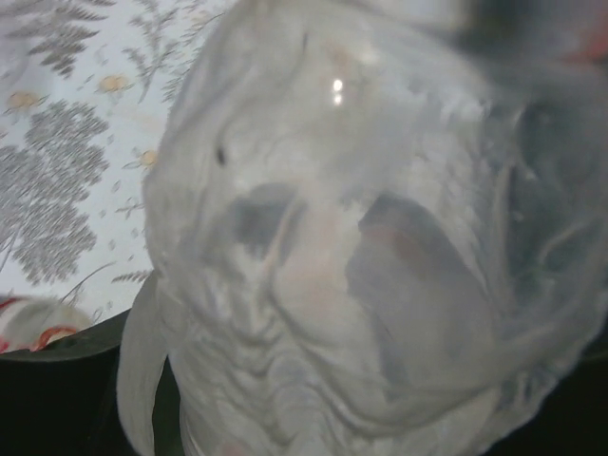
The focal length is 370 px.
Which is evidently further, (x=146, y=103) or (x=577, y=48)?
(x=577, y=48)

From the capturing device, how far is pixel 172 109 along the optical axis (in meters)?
0.26

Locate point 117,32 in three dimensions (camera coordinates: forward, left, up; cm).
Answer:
(25.9, 12.6, 14.0)

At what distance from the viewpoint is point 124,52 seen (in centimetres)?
25.7

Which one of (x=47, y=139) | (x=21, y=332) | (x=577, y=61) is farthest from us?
(x=577, y=61)

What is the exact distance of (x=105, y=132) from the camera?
0.25 metres

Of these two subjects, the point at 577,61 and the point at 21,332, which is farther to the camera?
the point at 577,61

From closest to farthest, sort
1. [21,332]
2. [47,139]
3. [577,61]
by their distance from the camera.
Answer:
[21,332] < [47,139] < [577,61]

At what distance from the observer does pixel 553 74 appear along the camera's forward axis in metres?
0.28

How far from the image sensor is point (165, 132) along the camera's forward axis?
257 mm

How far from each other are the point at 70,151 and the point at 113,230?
6.1 centimetres

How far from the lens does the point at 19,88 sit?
0.25 meters

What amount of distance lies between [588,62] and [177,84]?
305 millimetres

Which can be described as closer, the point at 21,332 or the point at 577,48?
the point at 21,332

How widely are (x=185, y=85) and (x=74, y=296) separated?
0.15 metres

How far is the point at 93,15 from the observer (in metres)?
0.26

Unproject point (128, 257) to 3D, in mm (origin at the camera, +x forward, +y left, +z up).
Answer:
(234, 106, -17)

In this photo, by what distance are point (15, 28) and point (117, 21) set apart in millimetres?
67

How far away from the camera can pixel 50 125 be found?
0.801 feet

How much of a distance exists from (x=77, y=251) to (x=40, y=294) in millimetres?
33

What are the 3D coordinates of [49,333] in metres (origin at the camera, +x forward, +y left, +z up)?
(0.189, 0.127, -0.053)

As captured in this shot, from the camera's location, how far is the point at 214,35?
261 mm
